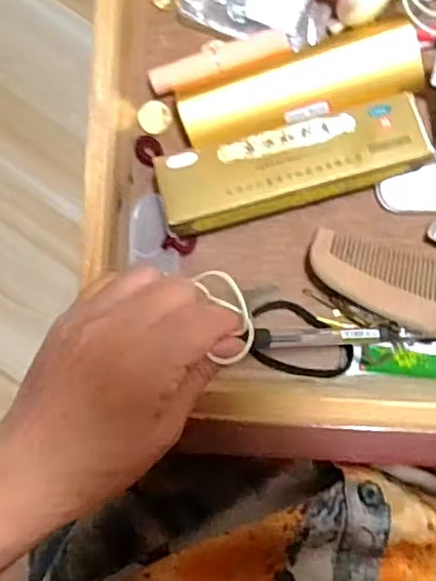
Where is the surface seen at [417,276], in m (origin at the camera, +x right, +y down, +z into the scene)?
(0.118, -0.008, 0.375)

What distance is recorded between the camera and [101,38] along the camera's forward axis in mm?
325

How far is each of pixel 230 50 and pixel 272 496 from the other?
0.248m

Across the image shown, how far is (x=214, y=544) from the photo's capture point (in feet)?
0.969

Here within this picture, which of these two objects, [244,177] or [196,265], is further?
[196,265]

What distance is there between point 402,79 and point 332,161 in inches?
2.61

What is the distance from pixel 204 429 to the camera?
1.088ft

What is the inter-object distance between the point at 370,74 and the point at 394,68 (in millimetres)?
14

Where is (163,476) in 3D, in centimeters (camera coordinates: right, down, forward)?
(-3.1, 10.7, 38.3)

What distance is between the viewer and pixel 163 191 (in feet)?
1.188

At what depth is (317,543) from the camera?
0.969ft

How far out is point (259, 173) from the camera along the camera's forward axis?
35.4cm

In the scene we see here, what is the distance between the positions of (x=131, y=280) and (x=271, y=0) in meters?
0.201

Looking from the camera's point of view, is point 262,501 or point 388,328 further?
point 388,328

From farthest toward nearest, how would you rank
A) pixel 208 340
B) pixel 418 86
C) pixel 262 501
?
1. pixel 418 86
2. pixel 262 501
3. pixel 208 340

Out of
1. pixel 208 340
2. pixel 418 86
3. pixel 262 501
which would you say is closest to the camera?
pixel 208 340

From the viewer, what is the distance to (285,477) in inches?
13.33

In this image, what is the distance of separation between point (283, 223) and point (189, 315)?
0.135 meters

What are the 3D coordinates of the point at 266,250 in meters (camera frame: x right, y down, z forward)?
(0.030, -0.024, 0.393)

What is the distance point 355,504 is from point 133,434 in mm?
105

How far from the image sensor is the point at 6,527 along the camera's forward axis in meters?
0.268

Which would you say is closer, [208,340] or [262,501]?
[208,340]

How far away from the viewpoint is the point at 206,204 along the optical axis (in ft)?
1.173
